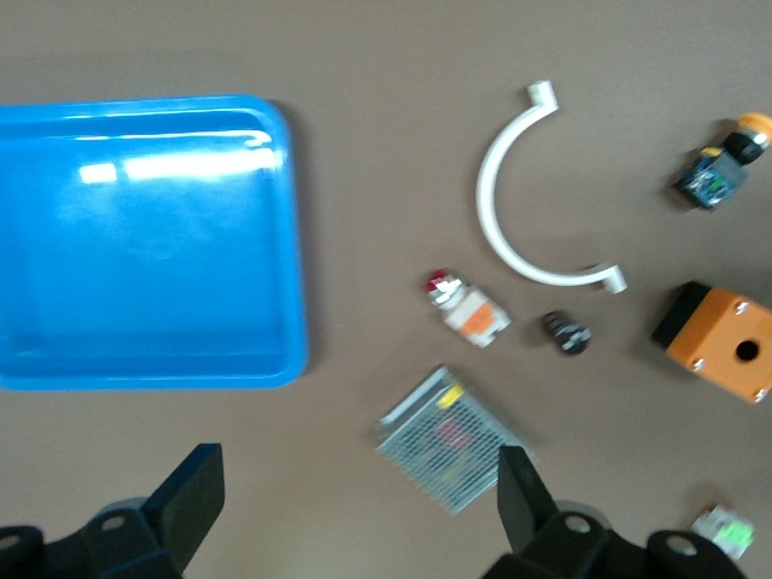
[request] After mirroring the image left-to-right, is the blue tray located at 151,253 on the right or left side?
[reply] right
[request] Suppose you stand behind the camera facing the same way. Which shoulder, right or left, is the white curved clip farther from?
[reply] left
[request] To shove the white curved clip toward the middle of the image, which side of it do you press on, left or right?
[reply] right
